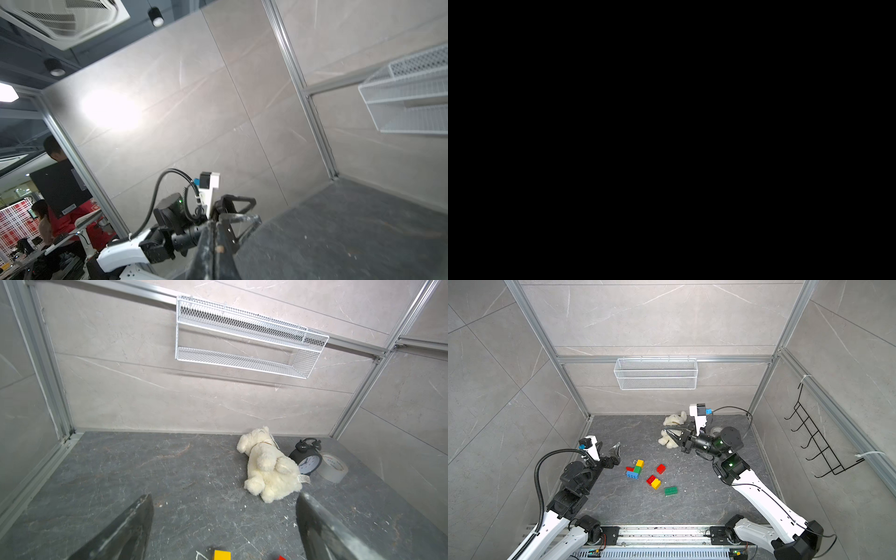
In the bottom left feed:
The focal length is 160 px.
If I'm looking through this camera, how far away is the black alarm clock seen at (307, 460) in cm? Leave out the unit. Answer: 53.2
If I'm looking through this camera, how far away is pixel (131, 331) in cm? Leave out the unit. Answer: 45.4
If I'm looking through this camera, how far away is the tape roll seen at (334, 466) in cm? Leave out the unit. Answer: 58.9
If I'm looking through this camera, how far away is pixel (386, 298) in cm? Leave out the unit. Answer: 56.8
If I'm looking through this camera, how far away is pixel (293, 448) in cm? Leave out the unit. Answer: 69.9
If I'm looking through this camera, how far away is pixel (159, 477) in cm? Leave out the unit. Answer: 45.1
